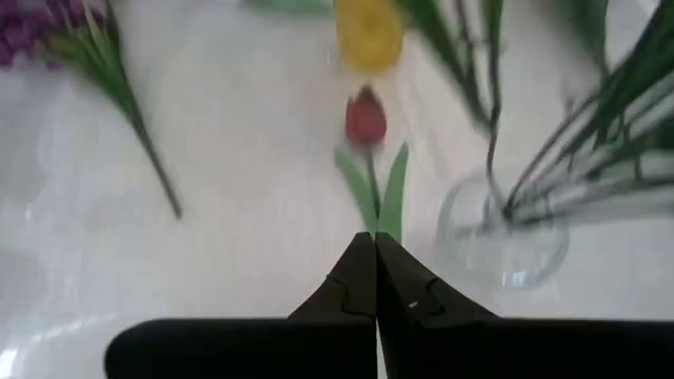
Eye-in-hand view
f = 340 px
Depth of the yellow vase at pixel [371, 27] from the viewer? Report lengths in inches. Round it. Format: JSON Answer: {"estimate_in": 11}
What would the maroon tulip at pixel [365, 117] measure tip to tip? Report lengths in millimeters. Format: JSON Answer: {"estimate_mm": 52}
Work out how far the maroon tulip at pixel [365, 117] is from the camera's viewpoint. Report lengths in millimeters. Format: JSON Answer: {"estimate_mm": 282}
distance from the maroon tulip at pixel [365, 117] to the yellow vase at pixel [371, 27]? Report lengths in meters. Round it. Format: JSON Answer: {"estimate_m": 0.08}
